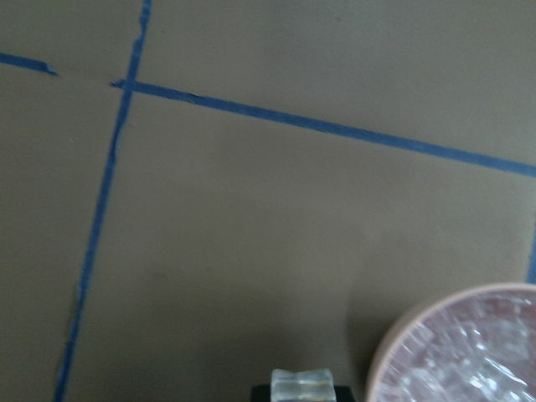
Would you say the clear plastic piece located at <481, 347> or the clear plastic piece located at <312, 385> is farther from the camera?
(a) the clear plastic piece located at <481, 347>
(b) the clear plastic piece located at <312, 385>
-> (a)
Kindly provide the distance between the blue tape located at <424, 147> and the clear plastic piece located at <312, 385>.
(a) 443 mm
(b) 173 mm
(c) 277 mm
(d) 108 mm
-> (c)
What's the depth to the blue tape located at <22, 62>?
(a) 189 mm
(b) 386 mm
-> (b)
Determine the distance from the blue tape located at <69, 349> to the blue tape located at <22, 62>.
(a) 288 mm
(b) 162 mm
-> (a)
